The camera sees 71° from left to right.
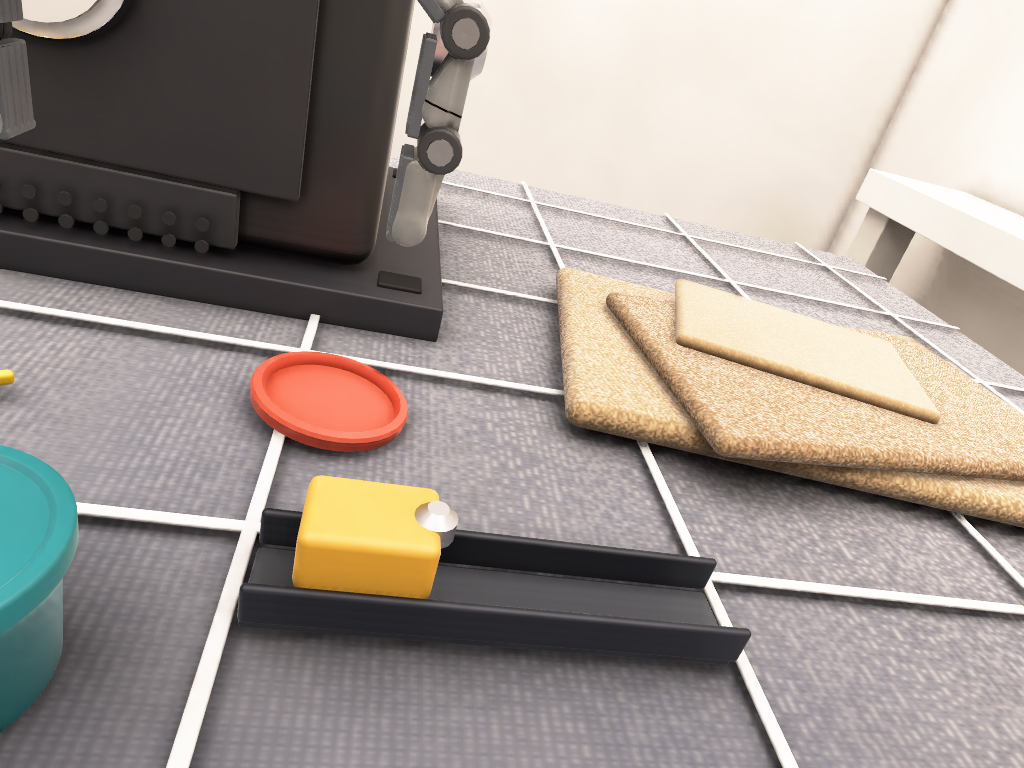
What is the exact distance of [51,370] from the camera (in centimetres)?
35.0

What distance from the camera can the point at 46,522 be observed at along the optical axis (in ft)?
0.664

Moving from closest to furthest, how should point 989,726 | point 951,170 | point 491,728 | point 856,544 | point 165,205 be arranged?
point 491,728
point 989,726
point 856,544
point 165,205
point 951,170

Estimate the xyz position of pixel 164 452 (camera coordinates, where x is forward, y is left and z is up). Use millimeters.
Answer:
(319, 156, -31)

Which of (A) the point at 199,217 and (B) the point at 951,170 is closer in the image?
(A) the point at 199,217

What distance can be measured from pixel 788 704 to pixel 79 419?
32.8 cm

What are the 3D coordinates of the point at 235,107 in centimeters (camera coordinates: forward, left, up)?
(40.7, 15.8, 15.8)

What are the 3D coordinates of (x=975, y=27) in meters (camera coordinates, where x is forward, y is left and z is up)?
(1.177, -0.767, 0.590)

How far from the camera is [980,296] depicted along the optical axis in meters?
1.085

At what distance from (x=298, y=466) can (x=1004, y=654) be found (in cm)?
34.8

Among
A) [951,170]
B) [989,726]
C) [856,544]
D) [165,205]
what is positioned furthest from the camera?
[951,170]

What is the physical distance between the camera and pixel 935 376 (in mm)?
552

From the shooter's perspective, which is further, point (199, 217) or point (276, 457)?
point (199, 217)

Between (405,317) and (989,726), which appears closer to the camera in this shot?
(989,726)

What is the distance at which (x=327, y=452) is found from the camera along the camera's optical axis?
0.347m

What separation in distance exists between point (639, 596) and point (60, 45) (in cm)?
41.1

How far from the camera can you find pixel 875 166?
4.482 ft

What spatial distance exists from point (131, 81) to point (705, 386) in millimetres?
372

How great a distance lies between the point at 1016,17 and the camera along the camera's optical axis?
3.610 feet

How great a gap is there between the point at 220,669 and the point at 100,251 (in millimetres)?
294

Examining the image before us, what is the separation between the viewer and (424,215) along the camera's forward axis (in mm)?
243

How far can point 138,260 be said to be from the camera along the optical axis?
0.427 m

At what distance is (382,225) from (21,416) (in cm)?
31.9
